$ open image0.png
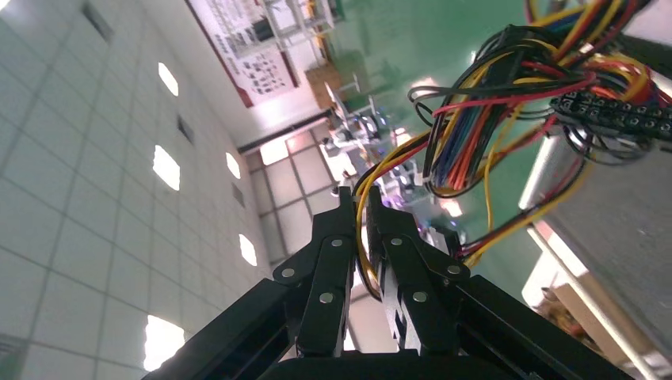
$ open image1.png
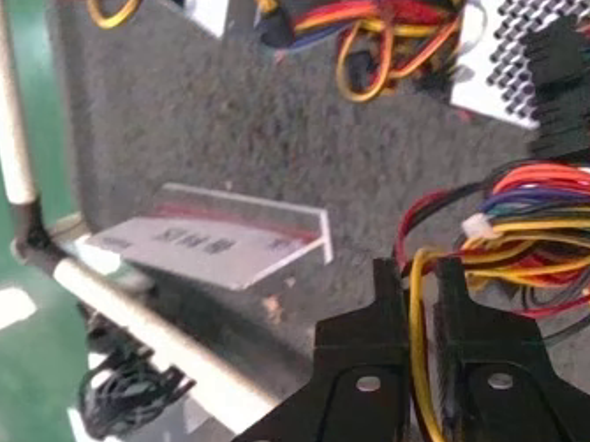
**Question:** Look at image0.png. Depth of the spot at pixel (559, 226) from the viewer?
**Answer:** 121.0 cm.

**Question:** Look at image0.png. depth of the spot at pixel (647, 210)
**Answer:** 82.3 cm.

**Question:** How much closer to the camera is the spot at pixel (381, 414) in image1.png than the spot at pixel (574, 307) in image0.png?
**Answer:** 101.3 cm.

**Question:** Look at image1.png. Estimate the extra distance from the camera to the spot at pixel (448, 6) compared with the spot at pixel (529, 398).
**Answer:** 30.7 cm.

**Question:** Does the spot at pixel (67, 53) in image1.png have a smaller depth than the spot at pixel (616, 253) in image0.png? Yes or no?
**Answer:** Yes.

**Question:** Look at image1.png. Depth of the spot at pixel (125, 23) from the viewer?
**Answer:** 75.0 cm.

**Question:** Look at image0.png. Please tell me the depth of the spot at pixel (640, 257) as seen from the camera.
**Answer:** 90.1 cm.

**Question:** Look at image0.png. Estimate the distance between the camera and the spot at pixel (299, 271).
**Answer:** 10.9 cm.

